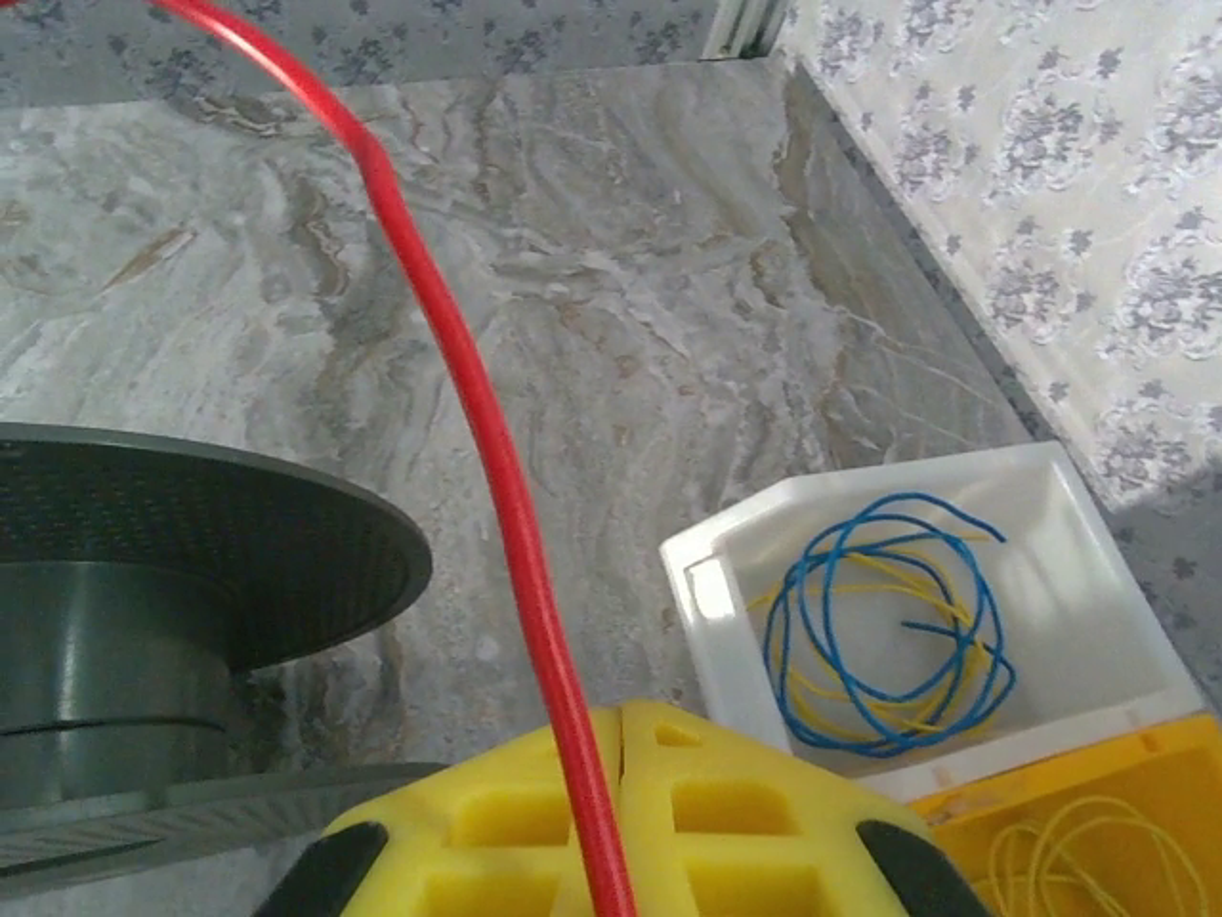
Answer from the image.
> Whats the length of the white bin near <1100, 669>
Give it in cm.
Somewhere around 18.6 cm.
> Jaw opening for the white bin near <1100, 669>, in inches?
4.7 in wide.
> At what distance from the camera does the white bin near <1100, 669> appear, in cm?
About 31.7 cm from the camera.
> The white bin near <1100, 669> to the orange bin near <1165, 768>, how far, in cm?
Roughly 4.2 cm in a straight line.
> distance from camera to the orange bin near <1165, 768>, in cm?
It's 28.9 cm away.
